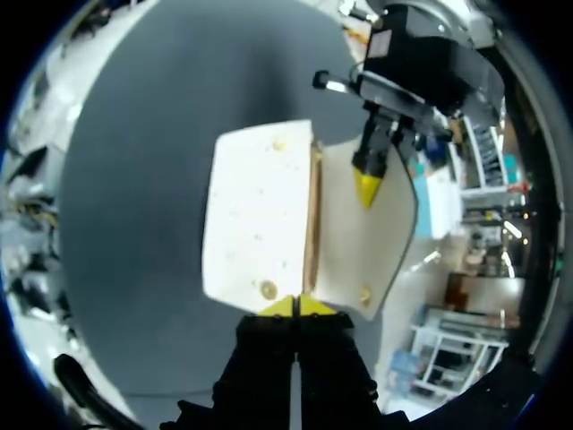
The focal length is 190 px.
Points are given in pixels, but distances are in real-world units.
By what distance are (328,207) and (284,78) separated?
30.1 cm

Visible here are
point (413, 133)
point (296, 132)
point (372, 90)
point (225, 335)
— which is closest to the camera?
point (372, 90)

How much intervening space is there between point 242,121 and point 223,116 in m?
0.033

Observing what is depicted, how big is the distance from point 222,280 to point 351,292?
0.469 ft

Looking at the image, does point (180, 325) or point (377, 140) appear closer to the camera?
point (377, 140)

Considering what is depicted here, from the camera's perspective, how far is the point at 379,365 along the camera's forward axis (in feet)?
6.424

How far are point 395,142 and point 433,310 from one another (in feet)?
11.619

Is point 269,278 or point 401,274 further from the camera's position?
point 401,274

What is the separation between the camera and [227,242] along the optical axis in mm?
200

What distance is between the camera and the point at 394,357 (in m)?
2.163

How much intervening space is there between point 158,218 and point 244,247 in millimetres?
131

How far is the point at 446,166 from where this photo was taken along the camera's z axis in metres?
2.054

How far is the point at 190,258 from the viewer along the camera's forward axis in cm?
22.4

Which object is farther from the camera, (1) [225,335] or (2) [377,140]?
(1) [225,335]

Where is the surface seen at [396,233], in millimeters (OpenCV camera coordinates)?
(77, 8, 132)

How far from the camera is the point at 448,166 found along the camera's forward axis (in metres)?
2.023

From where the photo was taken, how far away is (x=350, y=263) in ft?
0.617

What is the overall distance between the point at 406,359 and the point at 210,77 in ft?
11.510

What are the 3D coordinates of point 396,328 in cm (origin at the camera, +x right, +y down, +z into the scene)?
(142.0, 148.4, 212.3)

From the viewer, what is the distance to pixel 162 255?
20.3cm

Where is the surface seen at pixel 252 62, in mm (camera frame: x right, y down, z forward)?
(-85, -321, 272)

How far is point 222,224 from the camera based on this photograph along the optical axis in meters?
0.207

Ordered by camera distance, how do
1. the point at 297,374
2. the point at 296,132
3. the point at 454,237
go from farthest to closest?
the point at 454,237 > the point at 297,374 > the point at 296,132
